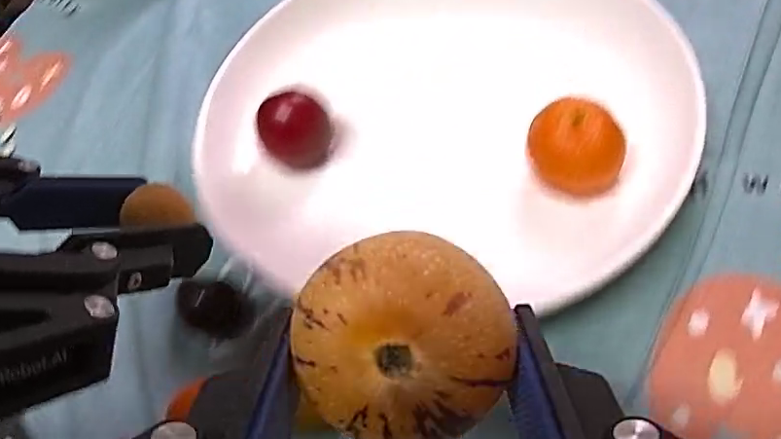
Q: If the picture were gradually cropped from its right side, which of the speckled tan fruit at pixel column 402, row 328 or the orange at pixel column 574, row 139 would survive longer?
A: the speckled tan fruit
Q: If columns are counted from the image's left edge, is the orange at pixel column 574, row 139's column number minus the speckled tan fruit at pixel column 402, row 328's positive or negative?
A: positive
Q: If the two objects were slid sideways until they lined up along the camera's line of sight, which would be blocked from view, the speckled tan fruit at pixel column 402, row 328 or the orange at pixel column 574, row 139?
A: the orange
